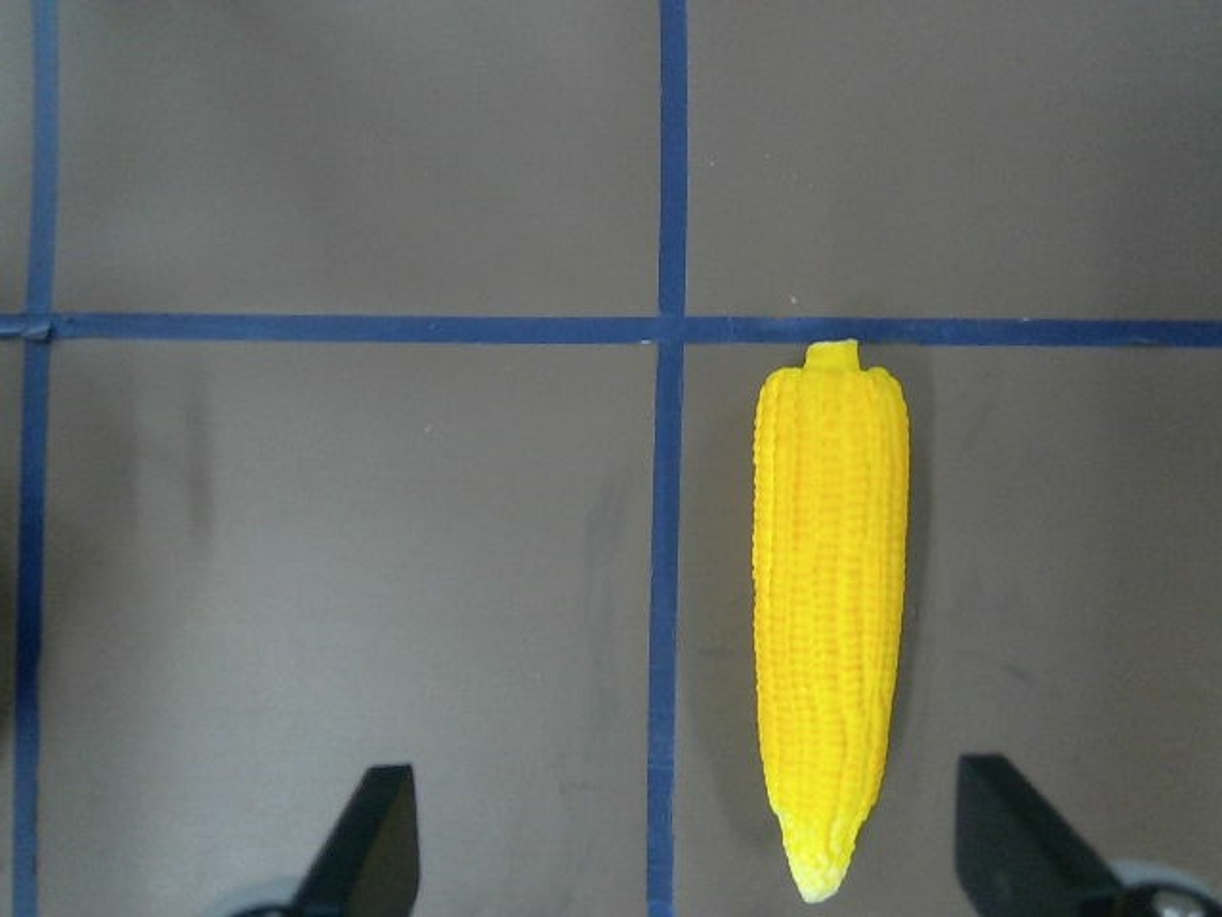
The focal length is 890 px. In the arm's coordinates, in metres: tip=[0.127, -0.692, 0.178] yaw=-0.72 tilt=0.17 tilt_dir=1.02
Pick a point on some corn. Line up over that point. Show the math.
Corn: pixel (829, 419)
Going straight down, the gripper lands at: (667, 648)
Error right in the image ≈ 0.053 m
Error up in the image ≈ 0.077 m
Image right, in the arm's axes = (cos(yaw), sin(yaw)) = (cos(-0.72), sin(-0.72)) = (0.752, -0.659)
Image up, in the arm's axes = (-sin(yaw), cos(yaw)) = (0.659, 0.752)
Move = error right × image right + error up × image up = 0.053 × (0.752, -0.659) + 0.077 × (0.659, 0.752) = (0.091, 0.023) m
Target = tip + move = (0.127, -0.692) + (0.091, 0.023) = (0.218, -0.669) m
Length of the move = √(0.091² + 0.023²) = 0.094 m
Lined up before moving (within 0.02 m)? 0.094 ≥ 0.02, so no
